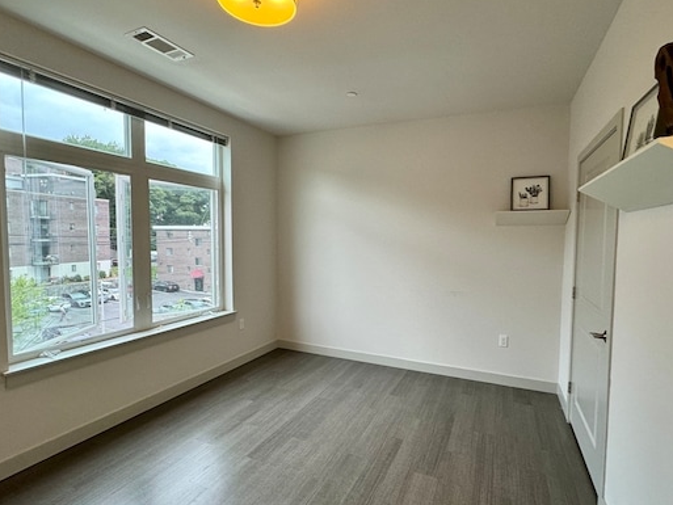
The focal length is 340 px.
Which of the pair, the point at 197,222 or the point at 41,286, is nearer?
the point at 41,286

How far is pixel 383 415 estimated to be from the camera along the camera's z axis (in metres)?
2.79

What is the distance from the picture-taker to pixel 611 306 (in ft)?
5.53

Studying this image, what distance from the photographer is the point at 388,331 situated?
385 cm

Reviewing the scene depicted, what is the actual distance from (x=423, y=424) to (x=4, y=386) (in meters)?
2.73

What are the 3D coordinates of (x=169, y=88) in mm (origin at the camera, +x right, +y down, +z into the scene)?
(-1413, -1414, 3102)

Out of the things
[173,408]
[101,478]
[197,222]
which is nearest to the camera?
[101,478]

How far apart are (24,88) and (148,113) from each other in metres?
0.79

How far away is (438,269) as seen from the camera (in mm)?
3537

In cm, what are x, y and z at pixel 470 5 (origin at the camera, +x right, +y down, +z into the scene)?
(73, -133, 179)

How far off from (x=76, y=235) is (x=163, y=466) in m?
1.69

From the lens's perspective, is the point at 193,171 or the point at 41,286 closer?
the point at 41,286

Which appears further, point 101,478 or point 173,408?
point 173,408

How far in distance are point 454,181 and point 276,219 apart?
2275 mm

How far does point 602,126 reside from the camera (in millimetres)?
1943

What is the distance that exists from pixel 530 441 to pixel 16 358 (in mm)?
3473

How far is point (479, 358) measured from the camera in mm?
3375

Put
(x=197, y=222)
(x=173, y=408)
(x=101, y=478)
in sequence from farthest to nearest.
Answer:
1. (x=197, y=222)
2. (x=173, y=408)
3. (x=101, y=478)

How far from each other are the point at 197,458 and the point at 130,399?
0.91 m

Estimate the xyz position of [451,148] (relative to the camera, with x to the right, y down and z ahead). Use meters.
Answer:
(1.21, -1.07, 3.44)

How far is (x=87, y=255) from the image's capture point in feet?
8.80

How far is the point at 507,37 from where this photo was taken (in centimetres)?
205

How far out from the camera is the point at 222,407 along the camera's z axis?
3.00 metres
